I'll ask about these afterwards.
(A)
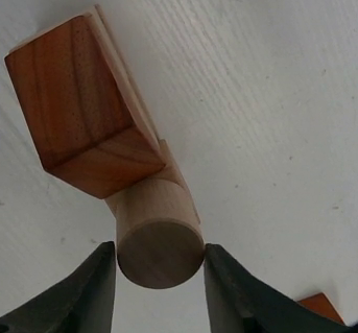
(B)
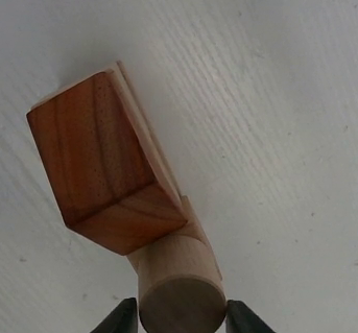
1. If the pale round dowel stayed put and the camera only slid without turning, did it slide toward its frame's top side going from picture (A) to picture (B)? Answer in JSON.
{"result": "yes"}
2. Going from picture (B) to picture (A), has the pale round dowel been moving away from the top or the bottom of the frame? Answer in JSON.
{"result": "the bottom"}
